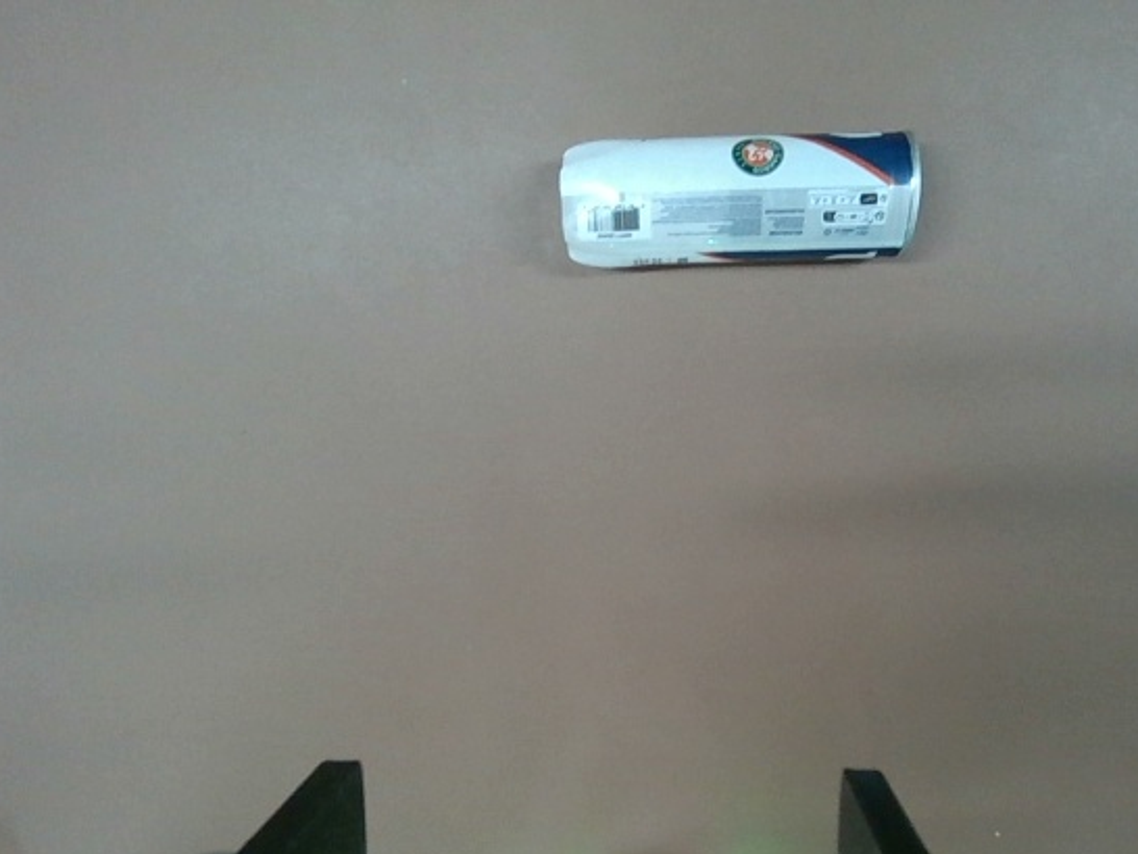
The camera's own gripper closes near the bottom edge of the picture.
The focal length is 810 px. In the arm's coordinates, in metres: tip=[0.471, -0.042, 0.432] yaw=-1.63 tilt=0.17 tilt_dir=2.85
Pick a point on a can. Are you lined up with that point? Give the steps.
Can: pixel (830, 196)
Going straight down, the gripper lands at: (664, 441)
Offset right in the image: about 0.101 m
Offset up in the image: about 0.156 m
Image right, in the arm's axes = (cos(yaw), sin(yaw)) = (cos(-1.63), sin(-1.63)) = (-0.059, -0.998)
Image up, in the arm's axes = (-sin(yaw), cos(yaw)) = (0.998, -0.059)
Move = offset right * image right + offset up * image up = 0.101 * (-0.059, -0.998) + 0.156 * (0.998, -0.059) = (0.150, -0.110) m
Target = tip + move = (0.471, -0.042) + (0.150, -0.110) = (0.621, -0.152) m
Length of the move = sqrt(0.150^2 + (-0.110)^2) = 0.186 m
Lined up (within 0.02 m)? 0.186 >= 0.02, so no
